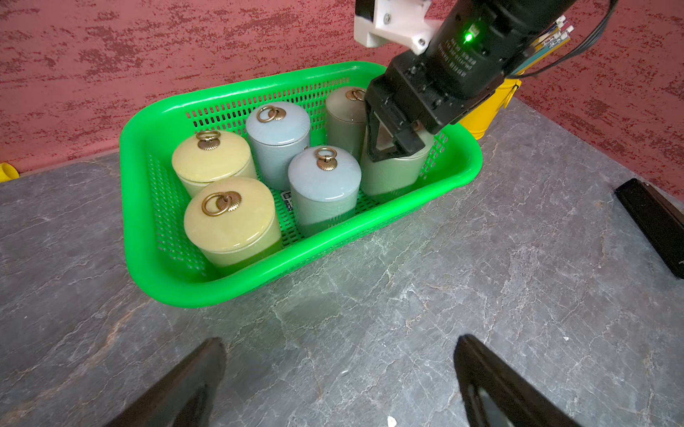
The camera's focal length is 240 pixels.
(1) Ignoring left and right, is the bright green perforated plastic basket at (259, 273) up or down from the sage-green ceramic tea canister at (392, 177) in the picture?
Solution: down
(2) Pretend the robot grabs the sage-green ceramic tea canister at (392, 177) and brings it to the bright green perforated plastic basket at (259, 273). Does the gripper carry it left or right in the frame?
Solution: left
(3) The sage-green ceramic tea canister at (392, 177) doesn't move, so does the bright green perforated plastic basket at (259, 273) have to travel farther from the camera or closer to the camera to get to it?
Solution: farther
